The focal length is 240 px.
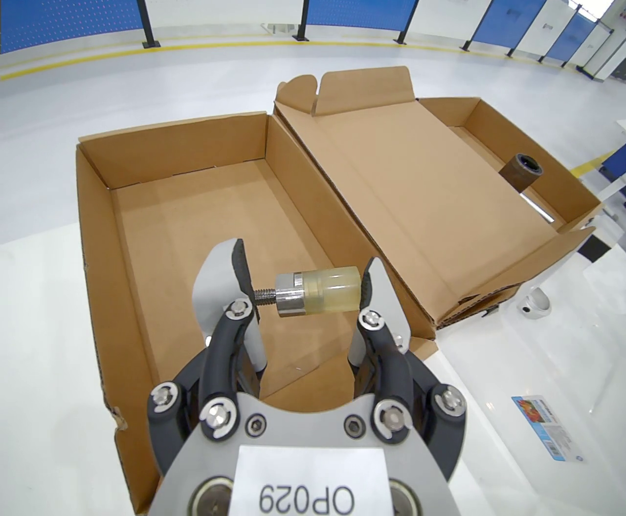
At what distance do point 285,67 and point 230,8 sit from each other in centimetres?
77.5

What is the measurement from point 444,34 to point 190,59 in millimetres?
3206

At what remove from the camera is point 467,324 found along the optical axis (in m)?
0.267

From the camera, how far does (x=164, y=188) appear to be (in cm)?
28.1

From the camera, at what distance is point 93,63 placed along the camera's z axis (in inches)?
59.70

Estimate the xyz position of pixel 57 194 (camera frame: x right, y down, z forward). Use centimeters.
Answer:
(-113.7, -31.6, 100.4)

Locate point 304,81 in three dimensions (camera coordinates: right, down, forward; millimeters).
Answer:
(2, -237, 298)

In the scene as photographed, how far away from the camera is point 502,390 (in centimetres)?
23.4

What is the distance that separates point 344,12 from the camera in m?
2.256

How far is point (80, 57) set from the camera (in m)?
1.528

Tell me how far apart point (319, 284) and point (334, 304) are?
0.014 meters

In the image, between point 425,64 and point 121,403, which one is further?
point 425,64

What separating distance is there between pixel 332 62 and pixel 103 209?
2.649 meters

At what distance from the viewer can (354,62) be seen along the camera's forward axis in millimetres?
2175

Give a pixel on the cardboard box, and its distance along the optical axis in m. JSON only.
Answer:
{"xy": [93, 274], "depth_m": 0.164}

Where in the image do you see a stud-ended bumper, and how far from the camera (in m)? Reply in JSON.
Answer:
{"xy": [321, 293], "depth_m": 0.133}

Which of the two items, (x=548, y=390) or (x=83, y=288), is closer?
(x=83, y=288)

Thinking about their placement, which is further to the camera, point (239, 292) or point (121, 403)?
point (121, 403)

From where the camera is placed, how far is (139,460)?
0.126 meters
